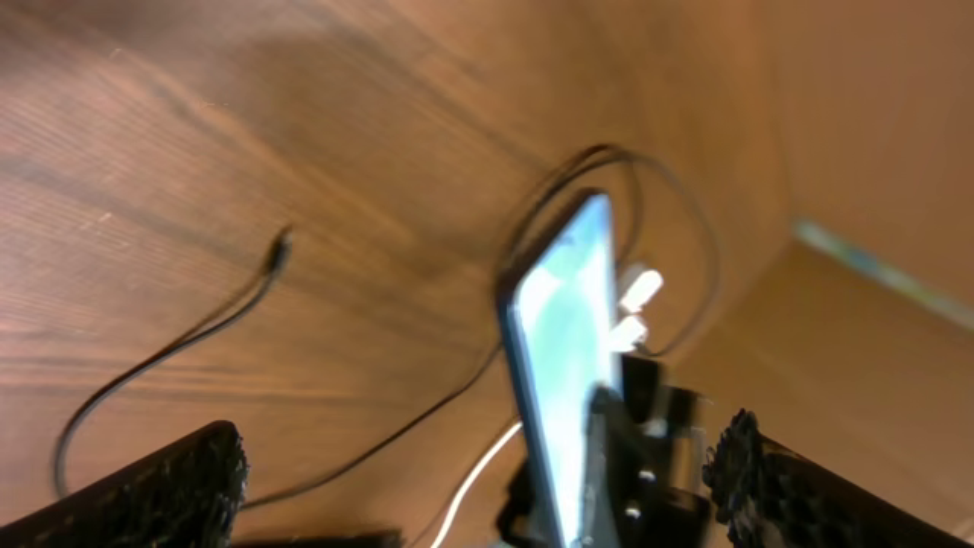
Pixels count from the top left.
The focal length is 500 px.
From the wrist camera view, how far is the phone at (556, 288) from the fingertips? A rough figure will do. 3 in
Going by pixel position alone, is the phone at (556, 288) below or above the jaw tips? above
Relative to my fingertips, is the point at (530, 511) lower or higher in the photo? lower
